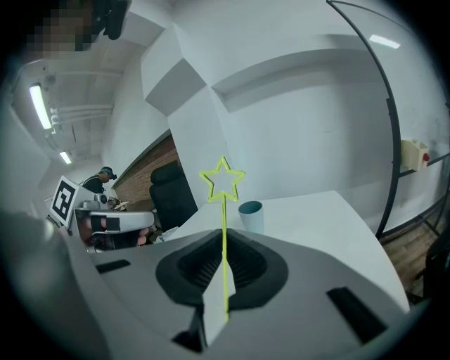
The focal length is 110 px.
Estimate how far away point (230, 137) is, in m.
0.61
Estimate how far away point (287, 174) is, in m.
0.63
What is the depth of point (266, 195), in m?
0.73
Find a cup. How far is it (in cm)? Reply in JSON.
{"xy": [251, 215], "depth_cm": 28.7}
